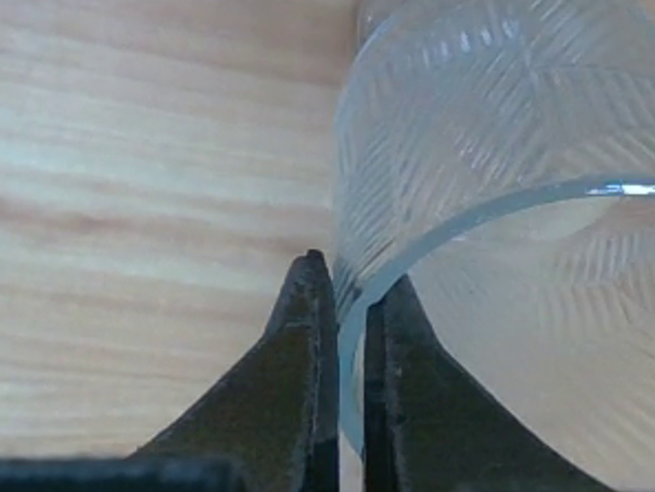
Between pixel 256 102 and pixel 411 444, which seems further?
pixel 256 102

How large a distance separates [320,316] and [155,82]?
122 millimetres

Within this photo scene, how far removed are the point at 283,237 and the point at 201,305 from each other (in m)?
0.031

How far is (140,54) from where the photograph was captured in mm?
219

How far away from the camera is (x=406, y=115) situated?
0.140m

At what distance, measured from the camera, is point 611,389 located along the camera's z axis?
15.9cm

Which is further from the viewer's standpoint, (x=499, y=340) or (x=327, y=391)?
(x=499, y=340)

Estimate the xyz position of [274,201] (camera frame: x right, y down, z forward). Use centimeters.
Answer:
(-1.3, -1.2, 24.7)

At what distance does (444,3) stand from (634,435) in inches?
3.05

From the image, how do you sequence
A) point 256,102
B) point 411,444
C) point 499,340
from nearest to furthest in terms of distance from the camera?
point 411,444, point 499,340, point 256,102

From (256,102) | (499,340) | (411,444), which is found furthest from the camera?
(256,102)

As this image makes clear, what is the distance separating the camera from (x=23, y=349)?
265 millimetres

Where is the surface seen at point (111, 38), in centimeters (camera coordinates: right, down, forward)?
(-4.9, -4.7, 21.6)

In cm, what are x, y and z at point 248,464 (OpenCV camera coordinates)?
(-0.6, 1.7, 7.7)

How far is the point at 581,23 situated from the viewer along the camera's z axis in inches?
5.79

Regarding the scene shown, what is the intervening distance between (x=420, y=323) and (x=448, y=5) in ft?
0.210

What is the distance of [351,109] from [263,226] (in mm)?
98

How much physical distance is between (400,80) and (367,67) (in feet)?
0.045

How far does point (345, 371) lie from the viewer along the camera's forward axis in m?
0.108

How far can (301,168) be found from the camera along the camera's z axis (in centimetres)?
24.2

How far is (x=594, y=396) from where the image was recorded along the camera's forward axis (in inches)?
6.28

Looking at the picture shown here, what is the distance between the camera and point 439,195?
0.124 meters
